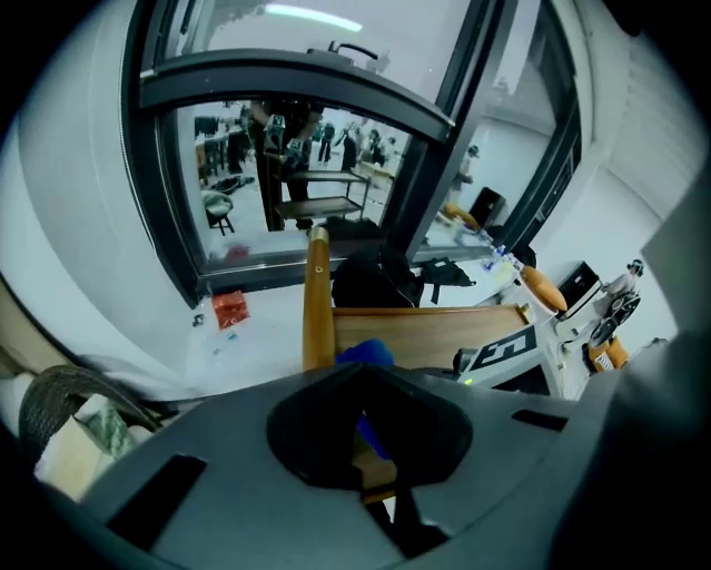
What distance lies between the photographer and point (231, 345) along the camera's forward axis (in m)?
0.447

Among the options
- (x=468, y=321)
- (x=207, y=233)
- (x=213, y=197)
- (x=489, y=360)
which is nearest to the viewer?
(x=489, y=360)

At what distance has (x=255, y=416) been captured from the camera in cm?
4.1

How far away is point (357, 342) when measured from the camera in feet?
0.920

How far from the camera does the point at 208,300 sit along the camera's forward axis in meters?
0.507

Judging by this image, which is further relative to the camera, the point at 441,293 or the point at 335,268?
the point at 441,293

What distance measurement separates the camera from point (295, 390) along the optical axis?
0.197 feet

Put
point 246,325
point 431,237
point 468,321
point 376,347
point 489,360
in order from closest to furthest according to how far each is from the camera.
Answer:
point 489,360
point 376,347
point 468,321
point 246,325
point 431,237

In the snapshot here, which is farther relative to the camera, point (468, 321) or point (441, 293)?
point (441, 293)

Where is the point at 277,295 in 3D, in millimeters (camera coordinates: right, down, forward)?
(-300, 41, 615)

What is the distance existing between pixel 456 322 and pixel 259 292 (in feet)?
2.162

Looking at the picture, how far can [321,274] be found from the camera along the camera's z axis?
17.6 centimetres

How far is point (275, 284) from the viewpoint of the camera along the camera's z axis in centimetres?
63.3

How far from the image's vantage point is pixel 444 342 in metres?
0.316

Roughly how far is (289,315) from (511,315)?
29.47 inches

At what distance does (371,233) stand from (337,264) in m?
0.268

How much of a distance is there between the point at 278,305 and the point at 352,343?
0.417 m

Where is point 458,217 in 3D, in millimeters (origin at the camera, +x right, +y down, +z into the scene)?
(989, -646, 1390)

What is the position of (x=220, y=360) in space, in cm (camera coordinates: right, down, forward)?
(-40.7, 22.8, 40.8)

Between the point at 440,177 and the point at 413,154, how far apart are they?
182 mm

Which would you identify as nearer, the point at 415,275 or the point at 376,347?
the point at 376,347

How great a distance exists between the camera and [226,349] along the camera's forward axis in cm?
43.5

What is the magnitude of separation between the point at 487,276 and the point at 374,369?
1507mm
